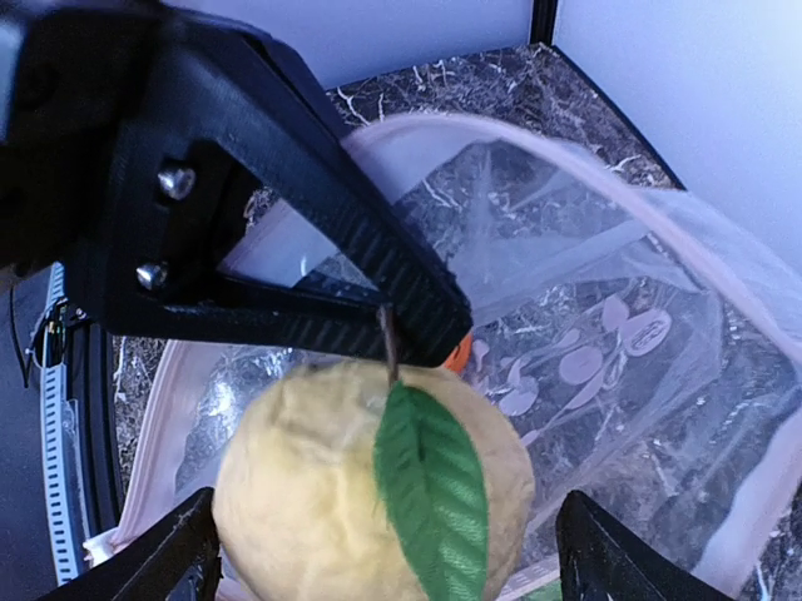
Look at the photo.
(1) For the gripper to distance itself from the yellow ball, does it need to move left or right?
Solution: right
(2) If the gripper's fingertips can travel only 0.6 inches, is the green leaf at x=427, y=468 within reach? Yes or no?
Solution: No
